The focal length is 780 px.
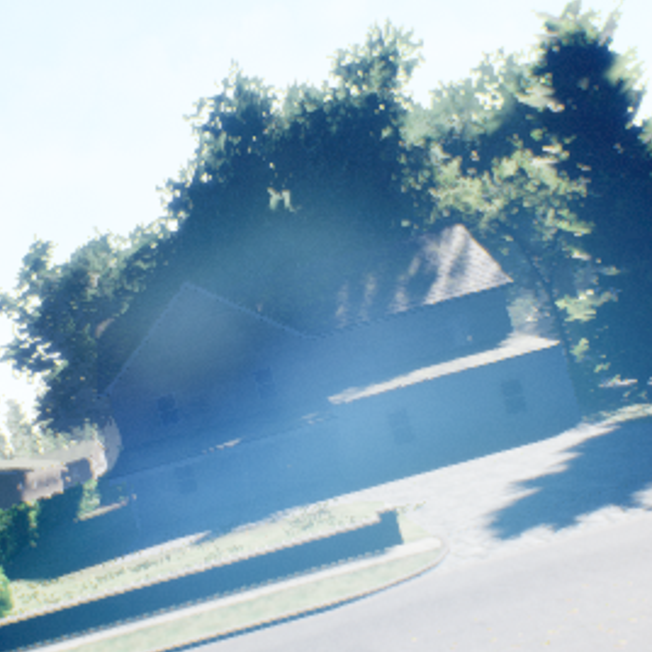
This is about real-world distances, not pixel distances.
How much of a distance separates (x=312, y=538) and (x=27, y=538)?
98.4 ft

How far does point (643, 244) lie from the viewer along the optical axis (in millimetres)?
29673

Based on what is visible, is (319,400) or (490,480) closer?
(490,480)

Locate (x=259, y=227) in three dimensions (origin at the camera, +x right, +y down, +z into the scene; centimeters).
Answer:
(-488, -679, 5444)

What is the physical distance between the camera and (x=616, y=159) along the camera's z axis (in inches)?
1183

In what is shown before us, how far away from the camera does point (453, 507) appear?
21901 millimetres

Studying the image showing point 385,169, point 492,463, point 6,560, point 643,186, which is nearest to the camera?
point 492,463

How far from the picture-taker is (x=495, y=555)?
15473mm

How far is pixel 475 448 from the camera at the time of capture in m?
34.0

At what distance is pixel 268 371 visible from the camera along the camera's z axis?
128ft

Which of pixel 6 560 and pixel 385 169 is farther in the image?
pixel 385 169

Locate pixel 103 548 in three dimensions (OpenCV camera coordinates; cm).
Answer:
(-988, 984, 3313)

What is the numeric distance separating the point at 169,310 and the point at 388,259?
12.8 metres

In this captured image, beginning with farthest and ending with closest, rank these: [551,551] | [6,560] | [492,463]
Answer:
[6,560], [492,463], [551,551]

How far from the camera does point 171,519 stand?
122ft

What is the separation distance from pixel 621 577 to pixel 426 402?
21.7 metres

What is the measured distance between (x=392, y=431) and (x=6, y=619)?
19.7 m

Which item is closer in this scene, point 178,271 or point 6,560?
point 6,560

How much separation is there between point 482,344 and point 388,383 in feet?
20.7

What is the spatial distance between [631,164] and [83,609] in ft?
77.1

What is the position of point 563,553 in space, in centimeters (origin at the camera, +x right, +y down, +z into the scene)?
(424, 416, 1448)

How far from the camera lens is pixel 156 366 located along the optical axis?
38036 mm

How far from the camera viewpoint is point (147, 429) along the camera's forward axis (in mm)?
37620
